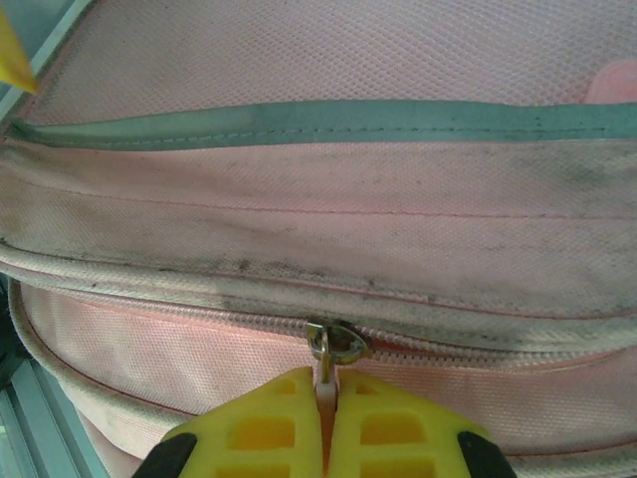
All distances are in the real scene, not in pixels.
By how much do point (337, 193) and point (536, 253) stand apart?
50 millimetres

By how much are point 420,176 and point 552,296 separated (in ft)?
0.139

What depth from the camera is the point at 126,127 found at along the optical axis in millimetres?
133

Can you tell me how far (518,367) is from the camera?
0.273 feet

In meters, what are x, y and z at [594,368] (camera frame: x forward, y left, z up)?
(0.084, -0.060, -0.027)

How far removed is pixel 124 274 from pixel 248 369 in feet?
0.135

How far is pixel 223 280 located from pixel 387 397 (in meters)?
0.046

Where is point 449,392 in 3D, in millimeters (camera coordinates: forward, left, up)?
(89, -30, -34)

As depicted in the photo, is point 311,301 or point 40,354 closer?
point 311,301

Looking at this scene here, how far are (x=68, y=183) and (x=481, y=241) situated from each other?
0.129m

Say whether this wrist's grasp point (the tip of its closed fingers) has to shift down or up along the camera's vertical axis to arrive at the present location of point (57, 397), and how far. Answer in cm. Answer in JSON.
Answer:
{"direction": "down", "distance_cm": 7.7}

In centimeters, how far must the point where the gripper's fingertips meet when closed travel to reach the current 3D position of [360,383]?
1.5

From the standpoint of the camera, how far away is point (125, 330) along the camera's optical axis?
12.0 centimetres

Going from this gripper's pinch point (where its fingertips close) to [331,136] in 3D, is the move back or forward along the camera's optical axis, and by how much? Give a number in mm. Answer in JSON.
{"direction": "forward", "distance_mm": 22}

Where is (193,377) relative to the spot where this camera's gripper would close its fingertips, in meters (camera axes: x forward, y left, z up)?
(0.018, 0.036, -0.003)

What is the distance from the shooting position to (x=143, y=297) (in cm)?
10.3

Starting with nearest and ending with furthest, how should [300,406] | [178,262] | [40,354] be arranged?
[300,406], [178,262], [40,354]

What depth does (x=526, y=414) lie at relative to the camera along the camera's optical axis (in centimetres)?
8.8

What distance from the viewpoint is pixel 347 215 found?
0.103m

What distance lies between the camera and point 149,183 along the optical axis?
0.126 m

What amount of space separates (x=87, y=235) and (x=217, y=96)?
2.36 inches

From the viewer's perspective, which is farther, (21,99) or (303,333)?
(21,99)

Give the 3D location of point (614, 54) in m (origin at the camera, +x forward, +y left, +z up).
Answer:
(0.099, -0.076, 0.048)

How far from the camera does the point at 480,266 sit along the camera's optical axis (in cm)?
8.6

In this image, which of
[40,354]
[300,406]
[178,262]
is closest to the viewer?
[300,406]

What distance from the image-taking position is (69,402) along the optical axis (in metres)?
0.274

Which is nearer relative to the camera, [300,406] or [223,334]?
[300,406]
